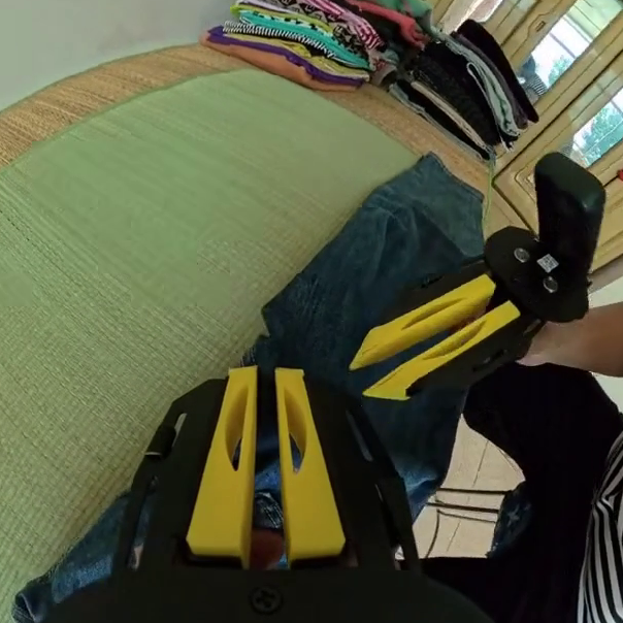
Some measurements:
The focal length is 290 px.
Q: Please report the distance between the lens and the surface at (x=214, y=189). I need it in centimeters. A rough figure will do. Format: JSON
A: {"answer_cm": 48}
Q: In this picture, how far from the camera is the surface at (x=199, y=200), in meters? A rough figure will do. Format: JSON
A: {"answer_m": 0.46}
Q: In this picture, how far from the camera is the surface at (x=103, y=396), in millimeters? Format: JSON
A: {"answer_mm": 274}
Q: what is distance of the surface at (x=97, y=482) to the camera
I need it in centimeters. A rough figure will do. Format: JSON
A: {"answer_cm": 23}
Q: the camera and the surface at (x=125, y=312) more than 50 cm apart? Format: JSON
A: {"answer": false}
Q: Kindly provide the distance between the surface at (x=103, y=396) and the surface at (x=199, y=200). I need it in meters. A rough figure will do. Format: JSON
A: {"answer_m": 0.34}
